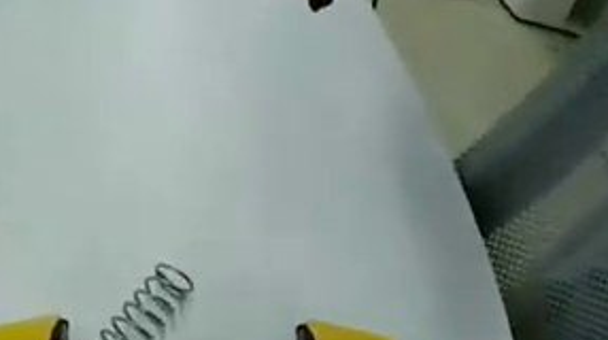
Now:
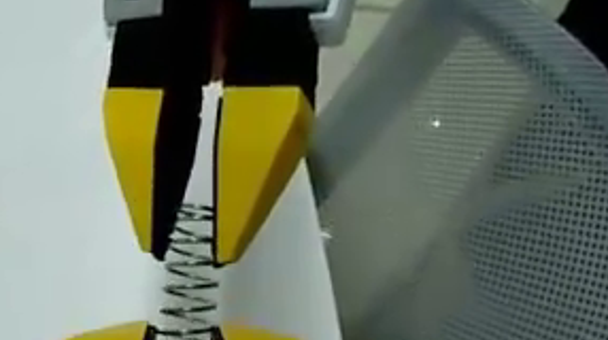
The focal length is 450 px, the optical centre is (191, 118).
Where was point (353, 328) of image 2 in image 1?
out of view
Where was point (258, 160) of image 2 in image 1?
moved
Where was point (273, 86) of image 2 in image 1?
moved
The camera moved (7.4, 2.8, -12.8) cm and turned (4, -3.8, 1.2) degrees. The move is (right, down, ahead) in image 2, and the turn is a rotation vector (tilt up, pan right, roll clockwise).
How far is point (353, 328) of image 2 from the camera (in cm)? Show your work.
In image 1: out of view, so can't triangulate
Estimated depth ≈ 27.9 cm
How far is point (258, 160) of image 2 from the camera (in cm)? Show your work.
In image 1: it moved, so can't triangulate
Estimated depth ≈ 10.8 cm
